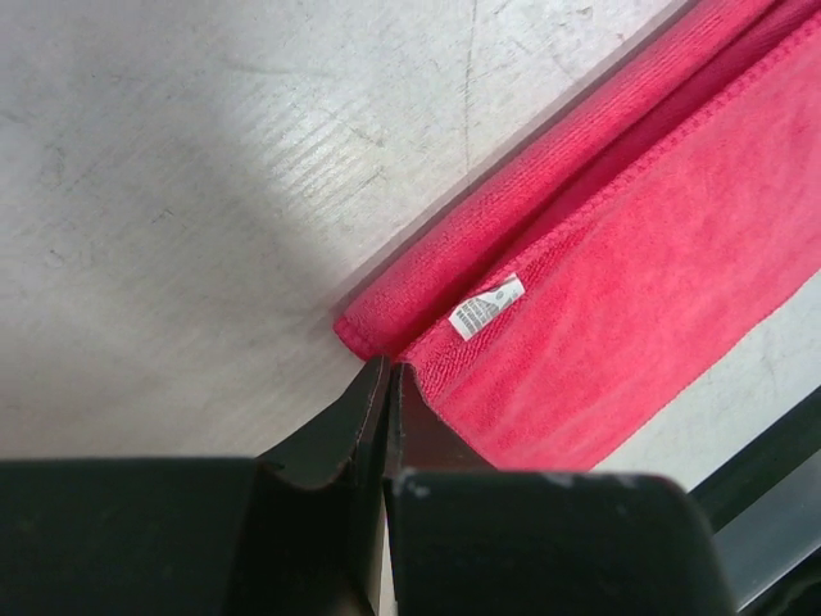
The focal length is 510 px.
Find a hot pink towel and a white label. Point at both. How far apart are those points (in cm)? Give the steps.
Hot pink towel: at (654, 225), depth ≈ 20.4 cm
White label: at (477, 311), depth ≈ 17.2 cm
Difference in the image plane ≈ 8.4 cm
Depth difference = 20.4 - 17.2 = 3.2 cm
Distance = sqrt(difference in the image plane^2 + depth difference^2) = sqrt(8.4^2 + 3.2^2) = 9.0 cm
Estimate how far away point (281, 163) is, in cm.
13.2
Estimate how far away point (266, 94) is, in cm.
12.1
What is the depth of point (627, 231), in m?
0.200
